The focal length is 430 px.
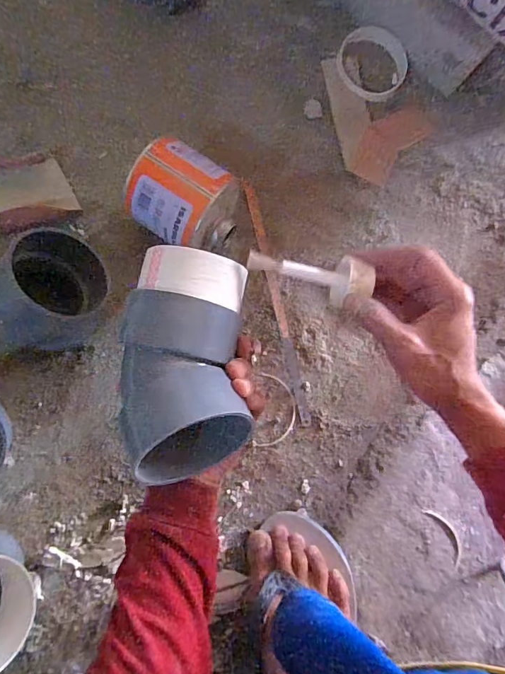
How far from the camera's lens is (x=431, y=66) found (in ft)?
1.772

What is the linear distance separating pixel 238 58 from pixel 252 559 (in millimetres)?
603

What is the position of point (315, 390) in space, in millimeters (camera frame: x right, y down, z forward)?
(75, 63, 520)

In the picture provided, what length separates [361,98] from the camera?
0.558m

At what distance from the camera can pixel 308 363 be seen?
0.521m

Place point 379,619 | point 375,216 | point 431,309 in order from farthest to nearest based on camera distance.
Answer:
point 375,216
point 379,619
point 431,309

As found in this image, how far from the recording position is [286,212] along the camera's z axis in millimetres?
534

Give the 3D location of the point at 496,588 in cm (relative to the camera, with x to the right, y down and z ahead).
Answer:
(27.0, 27.7, 48.7)

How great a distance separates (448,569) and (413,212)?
0.424 metres

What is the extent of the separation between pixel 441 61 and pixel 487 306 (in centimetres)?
31.4

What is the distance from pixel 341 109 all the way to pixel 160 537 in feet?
1.760

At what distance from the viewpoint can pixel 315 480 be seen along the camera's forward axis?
504 mm

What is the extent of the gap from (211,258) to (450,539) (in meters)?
0.408

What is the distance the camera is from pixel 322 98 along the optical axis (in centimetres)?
54.8

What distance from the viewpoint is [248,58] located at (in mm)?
541

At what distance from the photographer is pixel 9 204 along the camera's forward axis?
496mm

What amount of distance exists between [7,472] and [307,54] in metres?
0.633

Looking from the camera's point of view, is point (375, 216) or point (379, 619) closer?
point (379, 619)

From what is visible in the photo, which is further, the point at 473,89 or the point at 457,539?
the point at 473,89

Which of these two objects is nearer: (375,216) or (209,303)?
(209,303)

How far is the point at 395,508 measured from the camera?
1.574ft

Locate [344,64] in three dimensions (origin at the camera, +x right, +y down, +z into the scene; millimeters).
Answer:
(121, -360, 554)

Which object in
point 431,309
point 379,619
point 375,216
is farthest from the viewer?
point 375,216
